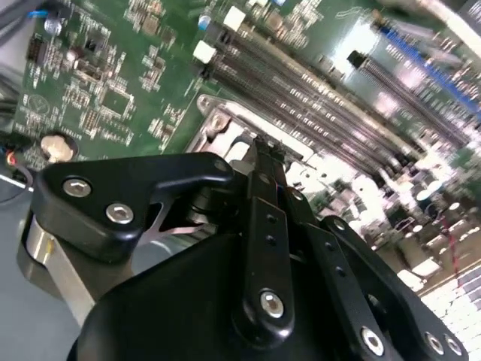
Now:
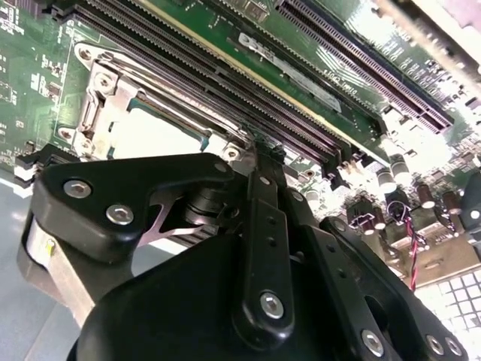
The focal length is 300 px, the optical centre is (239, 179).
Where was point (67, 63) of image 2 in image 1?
[186, 109]
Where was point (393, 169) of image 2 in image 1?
[426, 180]
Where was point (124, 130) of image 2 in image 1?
hidden
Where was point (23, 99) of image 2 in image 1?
[137, 140]
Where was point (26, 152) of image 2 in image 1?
hidden
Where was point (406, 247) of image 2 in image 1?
[438, 245]
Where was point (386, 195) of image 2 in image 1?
[420, 201]
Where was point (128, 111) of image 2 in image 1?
[232, 145]
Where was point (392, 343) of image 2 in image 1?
on the gripper
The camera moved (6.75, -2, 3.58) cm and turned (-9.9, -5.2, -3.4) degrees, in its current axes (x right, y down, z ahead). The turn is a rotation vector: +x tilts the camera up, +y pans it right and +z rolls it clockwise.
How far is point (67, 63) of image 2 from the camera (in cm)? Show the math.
Same point in image 1: (186, 109)
Lens distortion: small
Without the rotation = (186, 109) rotated by (9.9, 5.2, 3.4) degrees = (218, 50)
Disparity in x = 218 − 67 = 151 px
Pixels from centre = 218 − 239 = -21 px
Depth = (focal length × move right − pixels from centre × move ahead) ÷ disparity = (300 × 6.75 − (-21) × 3.58) ÷ 151 = (2025 − (-75.18)) ÷ 151 = 2100.18 ÷ 151 = 13.9 cm
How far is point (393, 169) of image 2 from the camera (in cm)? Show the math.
Same point in image 1: (426, 180)
Lens distortion: small
Without the rotation = (426, 180) rotated by (9.9, 5.2, 3.4) degrees = (470, 139)
Disparity in x = 470 − 393 = 77 px
Pixels from centre = 470 − 239 = 231 px
Depth = (focal length × move right − pixels from centre × move ahead) ÷ disparity = (300 × 6.75 − 231 × 3.58) ÷ 77 = (2025 − 826.98) ÷ 77 = 1198.02 ÷ 77 = 15.6 cm
